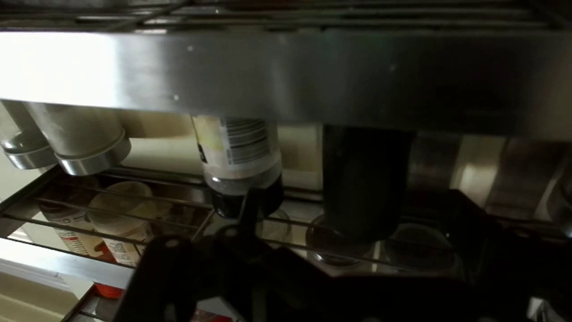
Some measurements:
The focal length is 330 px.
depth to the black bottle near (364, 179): 0.147 m
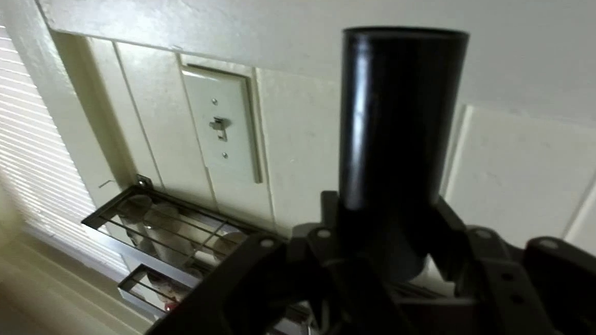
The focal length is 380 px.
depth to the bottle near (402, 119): 0.116 m
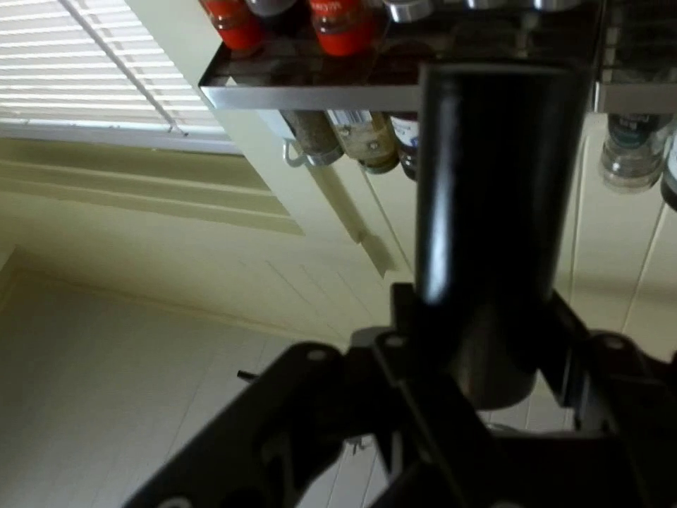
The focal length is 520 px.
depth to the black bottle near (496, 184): 0.116 m
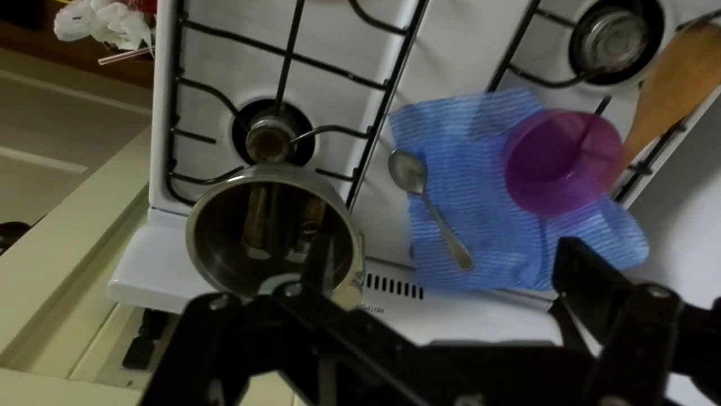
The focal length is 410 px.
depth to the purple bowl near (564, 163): 0.476 m
